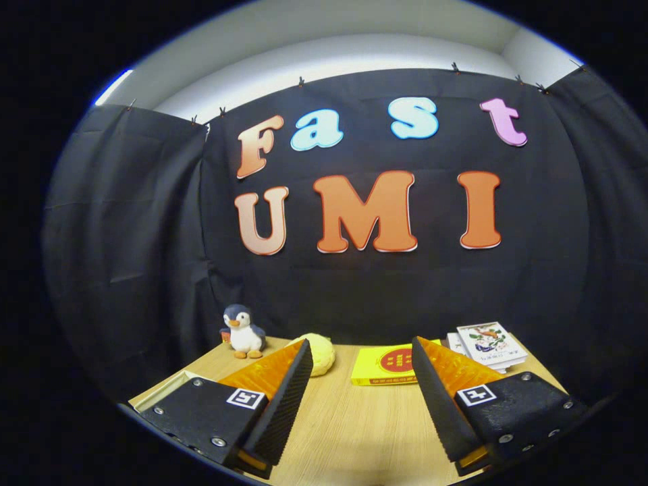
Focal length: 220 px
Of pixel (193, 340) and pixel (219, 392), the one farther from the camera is pixel (193, 340).
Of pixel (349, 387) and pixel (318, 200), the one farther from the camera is pixel (318, 200).
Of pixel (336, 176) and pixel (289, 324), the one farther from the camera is pixel (289, 324).
